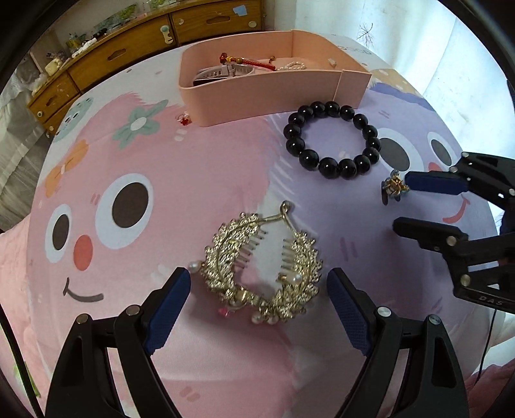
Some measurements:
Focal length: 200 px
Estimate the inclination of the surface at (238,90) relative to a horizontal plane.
around 89°

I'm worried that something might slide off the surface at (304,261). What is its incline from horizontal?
around 9°

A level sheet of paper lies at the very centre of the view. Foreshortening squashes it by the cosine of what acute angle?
around 22°

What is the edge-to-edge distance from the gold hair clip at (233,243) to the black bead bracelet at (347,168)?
around 2.9cm

